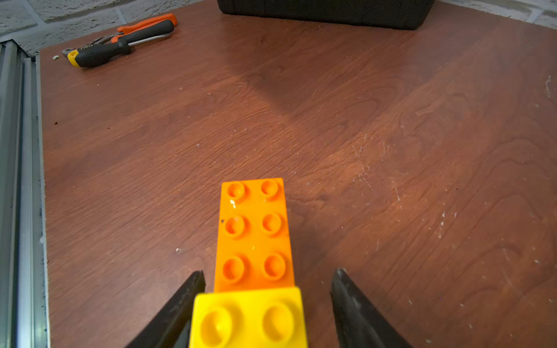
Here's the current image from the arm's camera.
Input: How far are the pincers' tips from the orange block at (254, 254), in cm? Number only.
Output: 2.8
